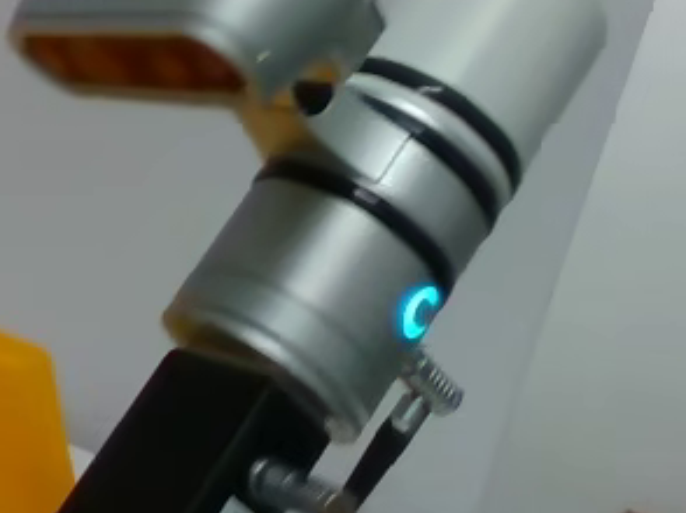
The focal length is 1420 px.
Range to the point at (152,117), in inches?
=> About 33.1 in
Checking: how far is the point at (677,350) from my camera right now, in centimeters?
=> About 266.8 cm
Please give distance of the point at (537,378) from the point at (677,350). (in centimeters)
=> About 25.4 cm
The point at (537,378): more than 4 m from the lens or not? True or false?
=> False
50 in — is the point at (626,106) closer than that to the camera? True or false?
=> False
